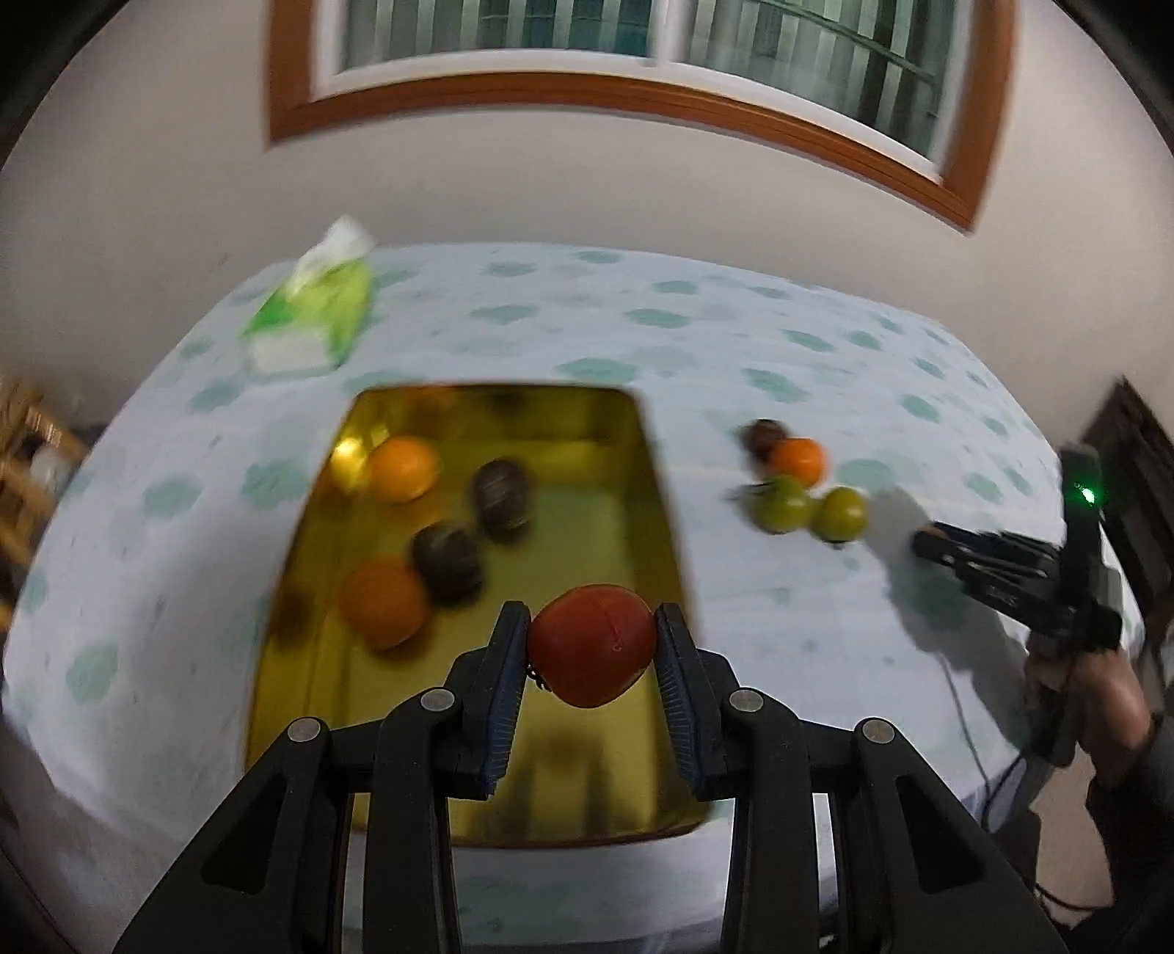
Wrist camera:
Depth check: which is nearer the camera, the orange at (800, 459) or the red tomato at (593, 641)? That's the red tomato.
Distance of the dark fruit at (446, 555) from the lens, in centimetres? Roughly 20.8 centimetres.
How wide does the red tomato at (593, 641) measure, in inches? I'd put it at 1.2 inches.
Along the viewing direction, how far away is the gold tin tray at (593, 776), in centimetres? Looks like 17.0 centimetres.
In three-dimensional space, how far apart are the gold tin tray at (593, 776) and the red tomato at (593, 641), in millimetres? Roughly 114 millimetres.
